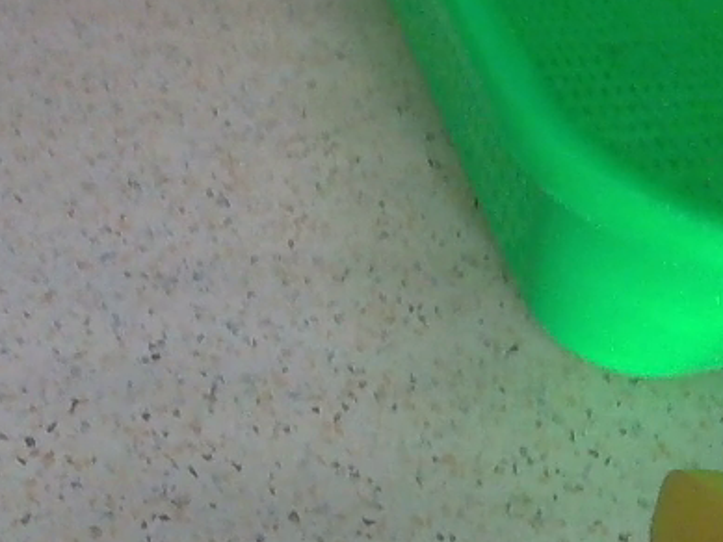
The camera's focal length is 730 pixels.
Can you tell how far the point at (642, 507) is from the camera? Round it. about 8 inches
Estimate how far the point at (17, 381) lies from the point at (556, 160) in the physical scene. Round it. about 6 inches
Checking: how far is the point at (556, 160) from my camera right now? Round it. about 6 inches
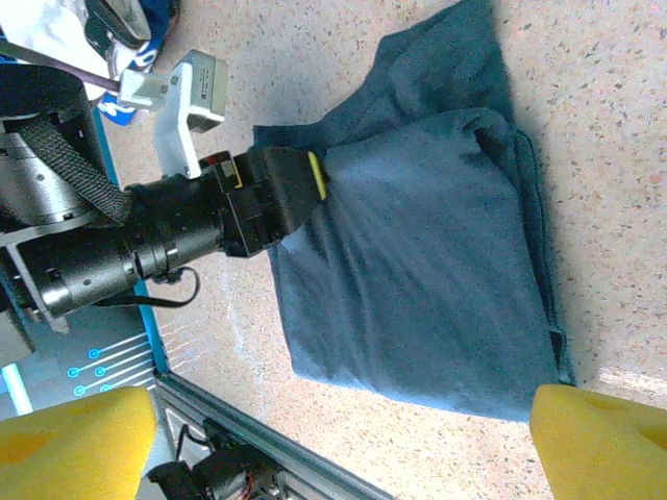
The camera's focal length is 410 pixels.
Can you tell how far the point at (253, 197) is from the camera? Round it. about 10 inches
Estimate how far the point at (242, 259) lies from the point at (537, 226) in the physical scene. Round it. about 12 inches
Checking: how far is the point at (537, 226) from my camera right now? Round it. about 9 inches
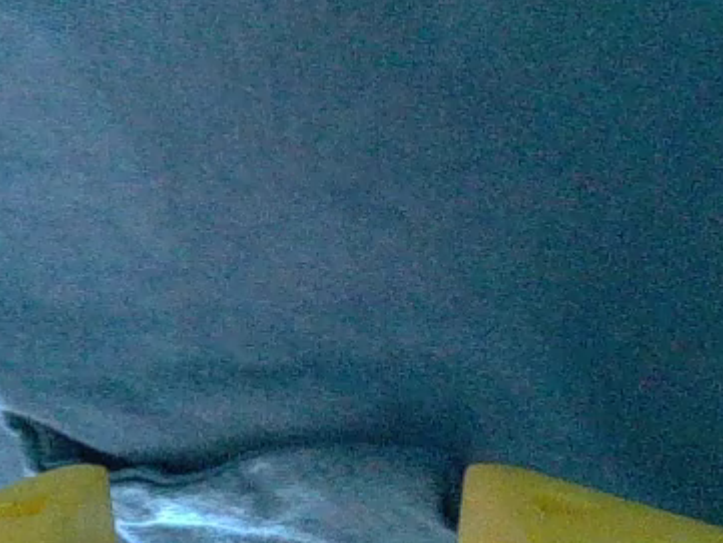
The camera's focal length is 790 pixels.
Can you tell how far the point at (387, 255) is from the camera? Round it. about 5 inches
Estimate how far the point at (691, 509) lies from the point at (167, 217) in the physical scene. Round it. about 4 inches
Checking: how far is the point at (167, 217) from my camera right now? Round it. about 5 inches
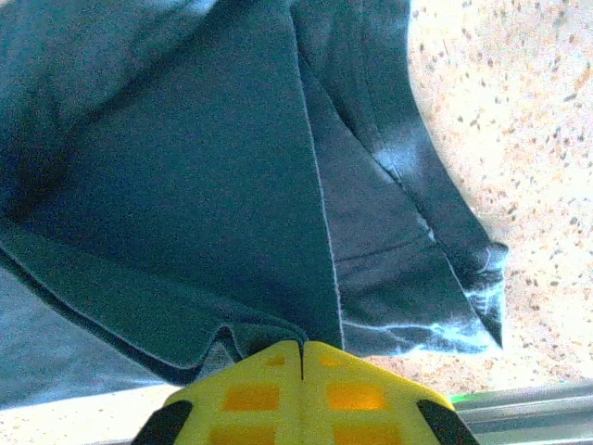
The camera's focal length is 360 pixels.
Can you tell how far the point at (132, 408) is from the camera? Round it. about 10 inches
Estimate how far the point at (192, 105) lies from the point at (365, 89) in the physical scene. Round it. about 3 inches
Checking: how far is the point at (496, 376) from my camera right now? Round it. about 8 inches
